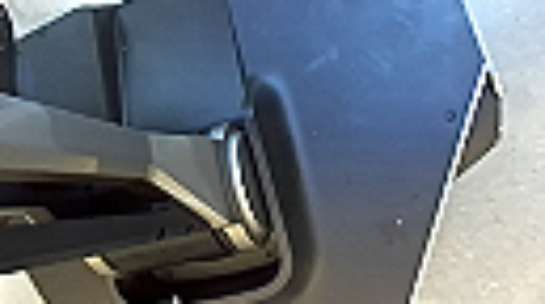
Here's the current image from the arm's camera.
**In this picture, how far from the camera is the point at (247, 107)?**
Approximately 403 mm.

**Please tell me the depth of the point at (179, 103) as seen from the camera.**
It's roughly 484 mm from the lens.

**How far into the scene is the point at (293, 40), counting from the camera?**
That's 413 mm.

**Where along the depth axis is the point at (335, 137), counting from the camera?**
It's 382 mm away.

**Please report the distance between the lens and the point at (462, 107).**
Approximately 351 mm.

**Tell me the distance between the camera and the point at (475, 44).**
Depth: 355 mm.

**what depth is the point at (238, 65) at**
Estimated at 451 mm.

**how far apart the point at (238, 65) and the point at (335, 137)**
Best guess: 152 mm.

